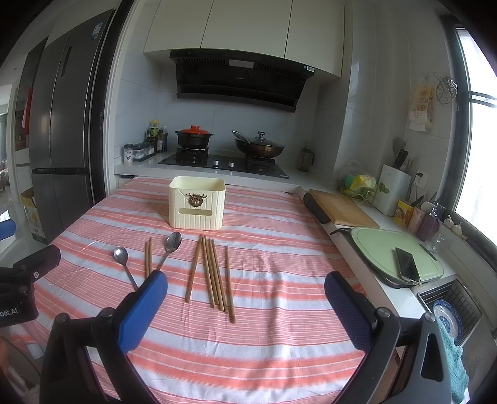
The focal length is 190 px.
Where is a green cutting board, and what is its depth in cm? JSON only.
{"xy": [378, 244], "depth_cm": 46.6}
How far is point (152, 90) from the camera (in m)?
1.055
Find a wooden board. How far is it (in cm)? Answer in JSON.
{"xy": [340, 209], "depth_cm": 66.5}
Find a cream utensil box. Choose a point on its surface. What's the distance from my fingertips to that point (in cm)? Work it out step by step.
Where the fingertips would meet: pixel (246, 267), depth ≈ 12.9 cm
Cream utensil box: pixel (195, 198), depth ≈ 50.0 cm
Forward = object depth − fingertip depth = 50.0 − 12.9 = 37.1 cm
Right of the fingertips ≈ -13.3 cm
Down from the fingertips ≈ -8.0 cm
Straight-line distance = √(forward² + right² + down²) = √(37.1² + (-13.3)² + (-8.0)²) = 40.2 cm
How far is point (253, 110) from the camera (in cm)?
128.8
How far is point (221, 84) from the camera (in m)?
1.068
